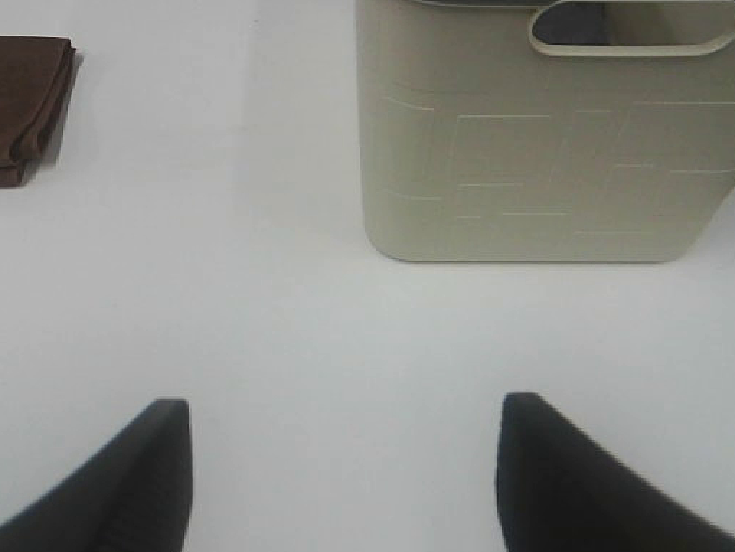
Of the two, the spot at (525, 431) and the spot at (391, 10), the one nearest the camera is the spot at (525, 431).
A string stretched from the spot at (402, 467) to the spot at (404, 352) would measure 7.2 cm.
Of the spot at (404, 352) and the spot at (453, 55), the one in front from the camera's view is the spot at (453, 55).
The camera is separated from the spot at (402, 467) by 38.5 cm.
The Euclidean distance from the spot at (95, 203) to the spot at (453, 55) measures 28.5 cm.
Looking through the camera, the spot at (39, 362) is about 41.3 cm away.
